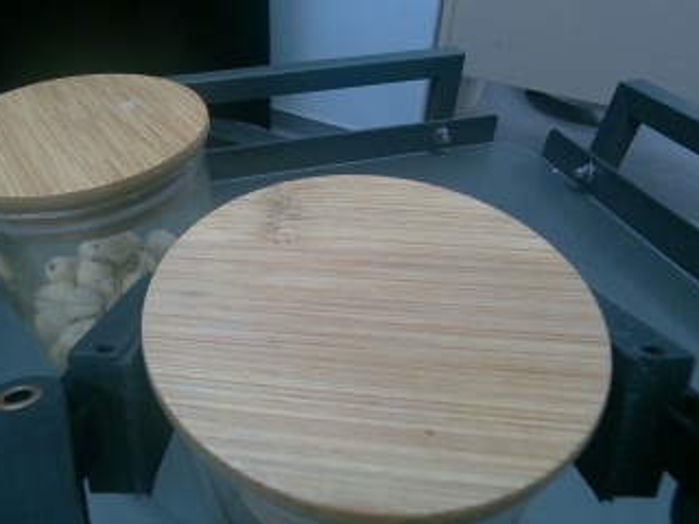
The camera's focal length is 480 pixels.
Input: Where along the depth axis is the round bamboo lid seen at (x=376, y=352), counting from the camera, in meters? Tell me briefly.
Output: The round bamboo lid seen at (x=376, y=352) lies at roughly 0.066 metres from the camera.
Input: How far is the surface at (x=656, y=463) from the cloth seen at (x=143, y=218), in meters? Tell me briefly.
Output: The camera can't see the cloth from here.
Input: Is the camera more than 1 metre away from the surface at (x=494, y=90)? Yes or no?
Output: yes
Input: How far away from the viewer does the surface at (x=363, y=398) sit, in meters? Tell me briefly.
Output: The estimated depth of the surface at (x=363, y=398) from the camera is 0.061 metres.
